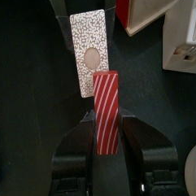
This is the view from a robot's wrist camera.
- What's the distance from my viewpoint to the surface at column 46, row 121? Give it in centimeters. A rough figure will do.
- approximately 28 centimeters
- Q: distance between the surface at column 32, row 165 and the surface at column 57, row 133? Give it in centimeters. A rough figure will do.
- approximately 7 centimeters
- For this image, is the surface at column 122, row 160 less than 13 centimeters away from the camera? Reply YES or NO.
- NO
